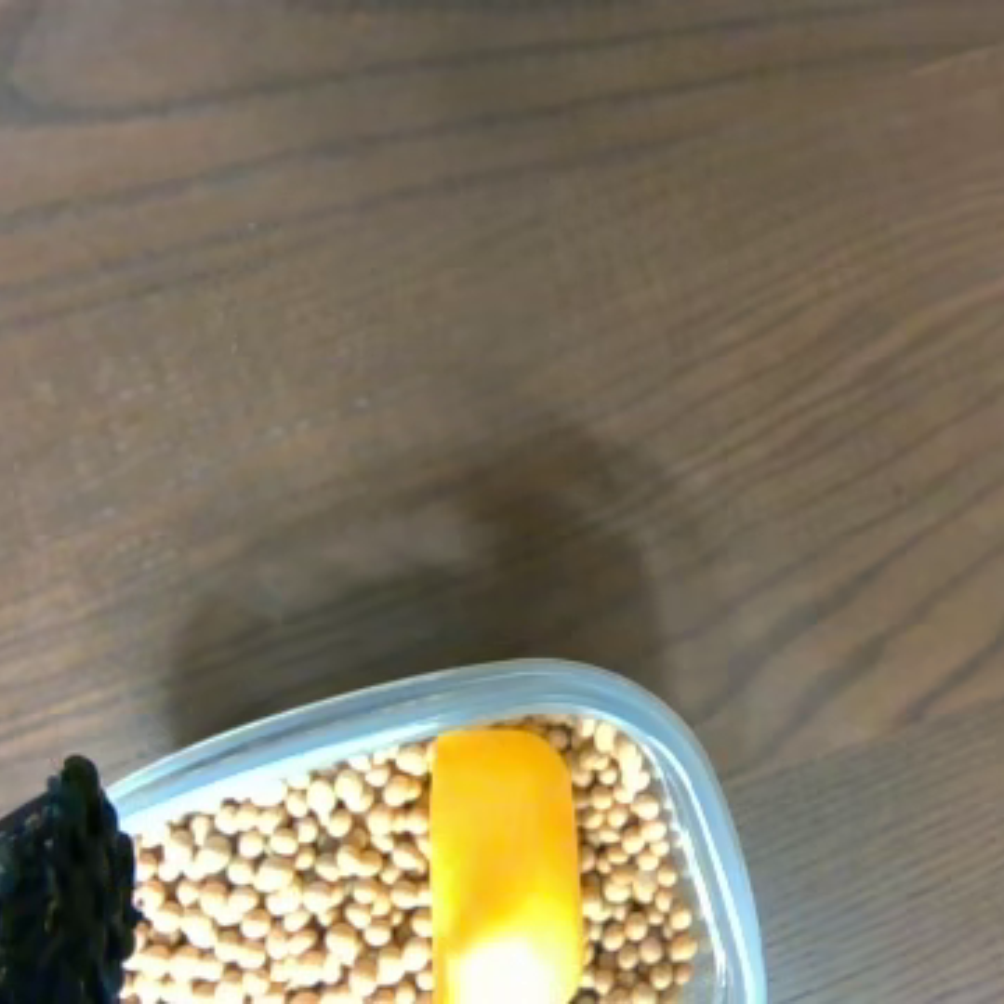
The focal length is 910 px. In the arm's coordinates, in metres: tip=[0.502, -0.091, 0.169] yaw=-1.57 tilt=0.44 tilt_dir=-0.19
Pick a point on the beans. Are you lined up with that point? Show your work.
Beans: pixel (299, 865)
Spot straight below the gripper: (500, 653)
Gap right in the image ≈ -0.046 m
Gap up in the image ≈ -0.051 m
Image right, in the arm's axes = (cos(yaw), sin(yaw)) = (cos(-1.57), sin(-1.57)) = (0.001, -1.000)
Image up, in the arm's axes = (-sin(yaw), cos(yaw)) = (1.000, 0.001)
Move = gap right × image right + gap up × image up = -0.046 × (0.001, -1.000) + (-0.051) × (1.000, 0.001) = (-0.051, 0.046) m
Target = tip + move = (0.502, -0.091) + (-0.051, 0.046) = (0.451, -0.045) m
Length of the move = √((-0.051)² + 0.046²) = 0.069 m
Lined up (within 0.02 m)? 0.069 ≥ 0.02, so no
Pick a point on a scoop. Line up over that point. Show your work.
Scoop: pixel (503, 854)
Spot straight below the gripper: (500, 653)
Gap right in the image ≈ 0.000 m
Gap up in the image ≈ -0.038 m
Image right, in the arm's axes = (cos(yaw), sin(yaw)) = (cos(-1.57), sin(-1.57)) = (0.001, -1.000)
Image up, in the arm's axes = (-sin(yaw), cos(yaw)) = (1.000, 0.001)
Move = gap right × image right + gap up × image up = 0.000 × (0.001, -1.000) + (-0.038) × (1.000, 0.001) = (-0.038, 0.000) m
Target = tip + move = (0.502, -0.091) + (-0.038, 0.000) = (0.464, -0.091) m
Length of the move = √((-0.038)² + 0.000²) = 0.038 m
Lined up already (within 0.02 m)? 0.038 ≥ 0.02, so no
